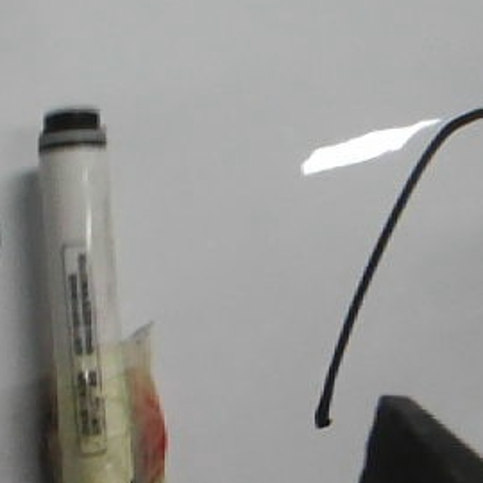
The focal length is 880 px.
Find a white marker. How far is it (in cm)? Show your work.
Position in the image: (93, 403)
Edge pixels: (55, 391), (127, 386)
Span in pixels = √((127 − 55)² + (391 − 386)²) = 72 px
True span ≈ 1.5 cm
Distance = focal length × true span / span in pixels = 880 × 1.5 / 72 = 18.3 cm
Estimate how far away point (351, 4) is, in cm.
25.5
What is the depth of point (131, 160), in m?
0.221
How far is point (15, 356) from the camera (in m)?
0.204
